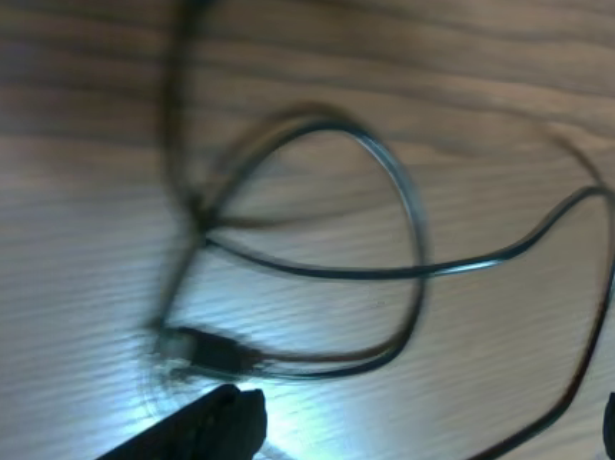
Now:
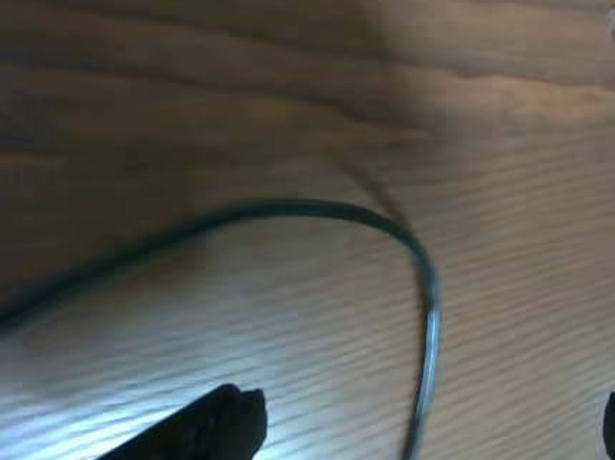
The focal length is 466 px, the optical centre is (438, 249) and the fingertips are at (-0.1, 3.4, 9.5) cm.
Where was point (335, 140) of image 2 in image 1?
[580, 146]
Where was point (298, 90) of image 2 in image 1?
[566, 118]
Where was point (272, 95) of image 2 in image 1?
[555, 121]
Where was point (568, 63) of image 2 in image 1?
out of view
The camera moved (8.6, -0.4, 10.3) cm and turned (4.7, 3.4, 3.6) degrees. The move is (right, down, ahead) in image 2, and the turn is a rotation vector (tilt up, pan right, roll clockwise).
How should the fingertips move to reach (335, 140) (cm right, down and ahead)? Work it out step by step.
Match in image 1: (580, 146)
Lens distortion: small
Corrected for the turn = (580, 146) rotated by (-4.7, -3.4, -3.6) degrees = (543, 179)
Shift in x = 543 − 335 = 208 px
Pixels from centre = 543 − 438 = 105 px
Depth = (focal length × move right − pixels from centre × move ahead) / shift = (466 × 8.6 − 105 × 10.3) / 208 = (4007.6 − 1081.5) / 208 = 2926.1 / 208 = 14.1 cm
Right of the camera = (x − centre x) × depth / focal length = (335 − 438) × 14.1 / 466 = -3.1 cm
Down from the camera = (y − centre y) × depth / focal length = (140 − 249) × 14.1 / 466 = -3.3 cm
From the fingertips = (right, down, depth) − fingertips = (-3.1, -3.3, 14.1) − (-0.1, 3.4, 9.5) = (-3.0, -6.7, 4.6) cm
If I closed now, would that point be between the fingertips? no
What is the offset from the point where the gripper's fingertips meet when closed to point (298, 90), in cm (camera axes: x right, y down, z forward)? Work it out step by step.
Match in image 1: (566, 118)
Lens distortion: small
Corrected for the turn = (566, 118) rotated by (-4.7, -3.4, -3.6) degrees = (528, 153)
Shift in x = 528 − 298 = 230 px
Pixels from centre = 528 − 438 = 90 px
Depth = (focal length × move right − pixels from centre × move ahead) / shift = (466 × 8.6 − 90 × 10.3) / 230 = (4007.6 − 927) / 230 = 3080.6 / 230 = 13.4 cm
Right of the camera = (x − centre x) × depth / focal length = (298 − 438) × 13.4 / 466 = -4.0 cm
Down from the camera = (y − centre y) × depth / focal length = (90 − 249) × 13.4 / 466 = -4.6 cm
From the fingertips = (right, down, depth) − fingertips = (-4.0, -4.6, 13.4) − (-0.1, 3.4, 9.5) = (-3.9, -8.0, 3.9) cm
If I closed now, would that point be between the fingertips? no
